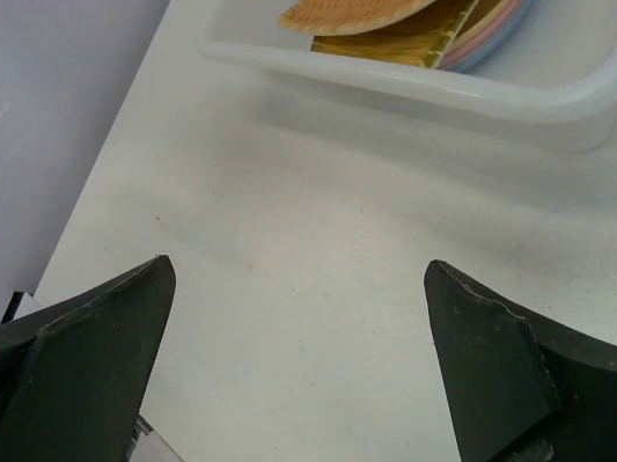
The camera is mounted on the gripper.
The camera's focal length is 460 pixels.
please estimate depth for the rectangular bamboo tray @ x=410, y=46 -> 0.347m from the camera.
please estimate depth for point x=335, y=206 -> 0.438m from the camera.
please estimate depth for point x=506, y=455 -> 0.089m from the camera.
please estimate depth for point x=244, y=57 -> 0.389m from the camera.
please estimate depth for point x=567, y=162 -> 0.322m from the camera.
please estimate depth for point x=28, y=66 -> 0.718m from the camera.
